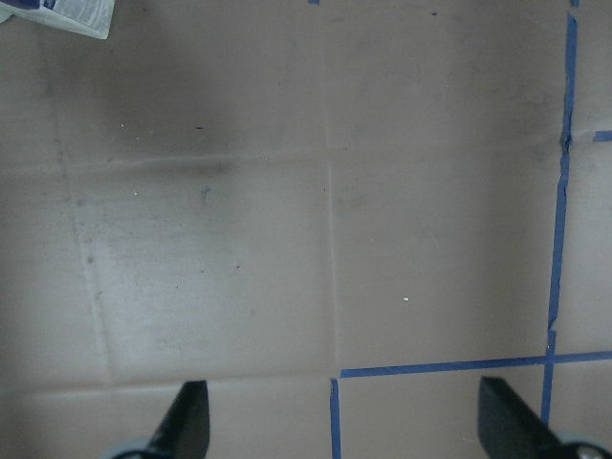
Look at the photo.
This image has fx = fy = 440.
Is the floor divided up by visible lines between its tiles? Yes, lines run between the tiles on the floor.
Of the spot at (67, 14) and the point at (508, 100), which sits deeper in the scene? point at (508, 100)
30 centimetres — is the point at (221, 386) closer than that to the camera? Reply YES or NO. NO
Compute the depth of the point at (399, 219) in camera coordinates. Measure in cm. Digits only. 44.9
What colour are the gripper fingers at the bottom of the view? Black or dark grey
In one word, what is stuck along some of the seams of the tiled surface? Tape
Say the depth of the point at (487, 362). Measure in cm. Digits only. 48.8
